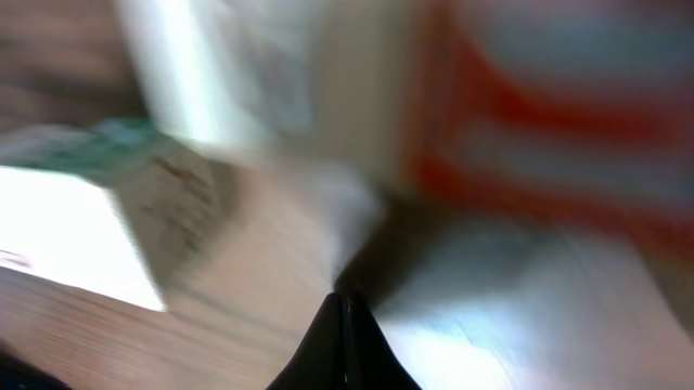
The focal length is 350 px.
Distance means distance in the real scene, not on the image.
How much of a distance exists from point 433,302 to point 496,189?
1.32 inches

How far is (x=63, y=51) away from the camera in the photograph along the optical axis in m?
0.082

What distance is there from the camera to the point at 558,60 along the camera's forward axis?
50mm

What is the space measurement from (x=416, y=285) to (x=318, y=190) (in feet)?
0.105

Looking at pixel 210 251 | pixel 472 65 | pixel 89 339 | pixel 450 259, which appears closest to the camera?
pixel 472 65

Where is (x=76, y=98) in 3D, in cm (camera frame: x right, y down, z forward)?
(-6.8, -2.4, 8.8)

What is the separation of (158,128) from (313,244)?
4.6 centimetres

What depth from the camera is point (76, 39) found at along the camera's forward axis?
7.9 centimetres

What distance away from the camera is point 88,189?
0.066 m

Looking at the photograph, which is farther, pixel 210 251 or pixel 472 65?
pixel 210 251

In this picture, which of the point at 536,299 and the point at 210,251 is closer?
the point at 536,299

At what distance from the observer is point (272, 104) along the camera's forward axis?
0.068 meters

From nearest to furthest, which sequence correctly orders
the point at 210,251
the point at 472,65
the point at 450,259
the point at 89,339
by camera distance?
1. the point at 472,65
2. the point at 450,259
3. the point at 210,251
4. the point at 89,339

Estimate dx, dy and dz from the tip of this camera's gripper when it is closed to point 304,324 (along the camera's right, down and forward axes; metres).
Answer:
(-0.012, 0.004, 0.010)

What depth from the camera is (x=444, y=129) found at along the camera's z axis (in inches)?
2.38

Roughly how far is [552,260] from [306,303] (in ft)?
0.206

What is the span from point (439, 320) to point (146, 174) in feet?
0.240

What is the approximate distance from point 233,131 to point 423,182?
40 millimetres

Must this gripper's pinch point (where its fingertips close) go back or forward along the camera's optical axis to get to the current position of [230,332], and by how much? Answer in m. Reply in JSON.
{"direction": "forward", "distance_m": 0.029}

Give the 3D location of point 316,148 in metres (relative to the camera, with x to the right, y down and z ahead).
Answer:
(-0.005, -0.009, 0.069)

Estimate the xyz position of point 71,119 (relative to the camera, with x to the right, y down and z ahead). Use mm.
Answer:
(-73, -20, 93)

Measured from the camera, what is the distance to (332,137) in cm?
6.7

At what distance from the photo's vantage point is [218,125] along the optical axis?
0.075 m

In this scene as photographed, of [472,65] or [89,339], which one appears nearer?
[472,65]

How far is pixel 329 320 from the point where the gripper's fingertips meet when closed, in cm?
2.1

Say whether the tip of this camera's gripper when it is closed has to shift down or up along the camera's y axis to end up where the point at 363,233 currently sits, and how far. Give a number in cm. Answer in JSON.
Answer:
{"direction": "up", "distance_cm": 2.6}

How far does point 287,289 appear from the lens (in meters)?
0.099
